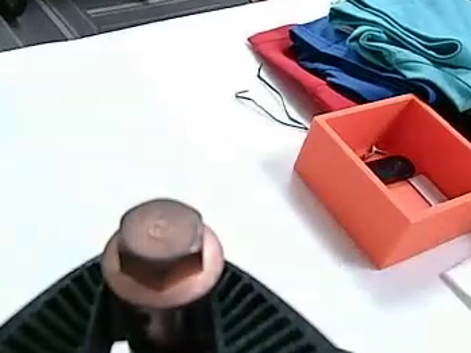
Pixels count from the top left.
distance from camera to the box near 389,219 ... 0.383 m.
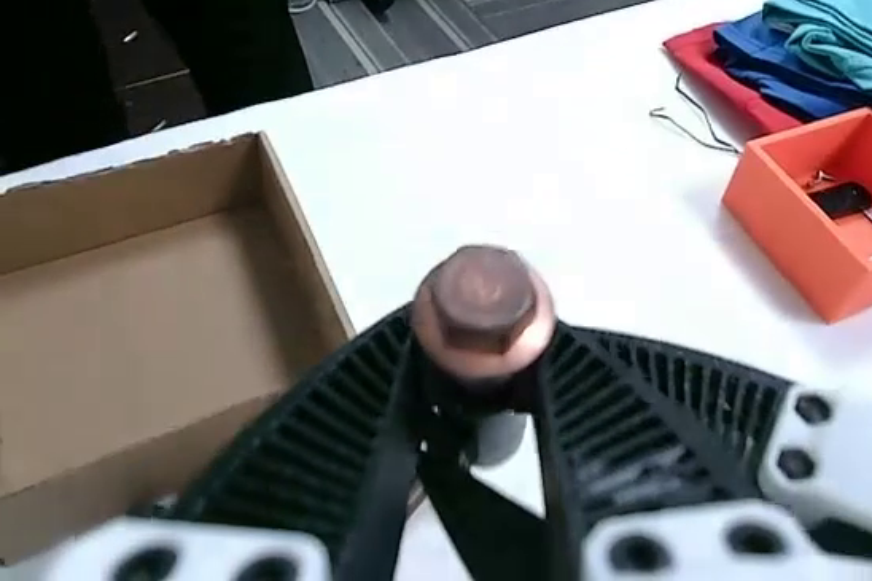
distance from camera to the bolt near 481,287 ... 0.117 m.
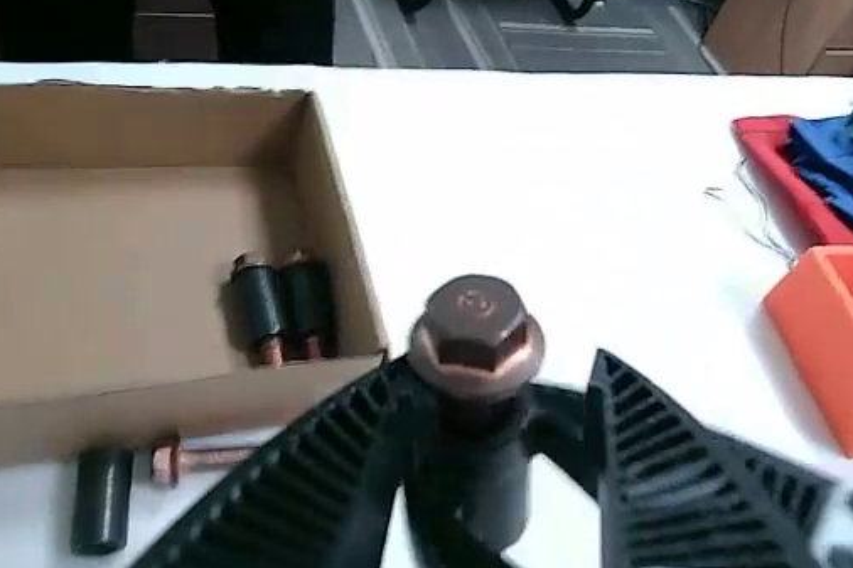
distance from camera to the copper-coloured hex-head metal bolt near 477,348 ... 0.119 m.
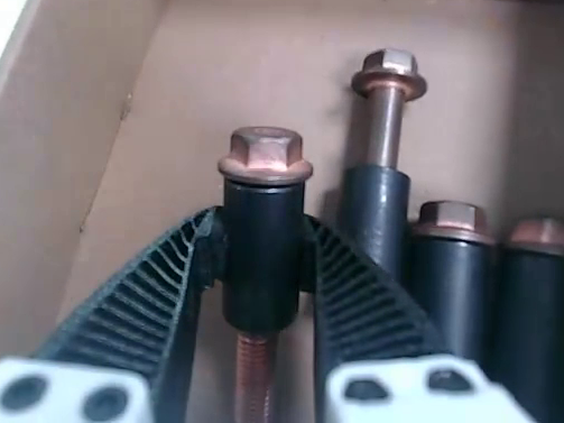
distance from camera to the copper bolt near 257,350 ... 0.123 m.
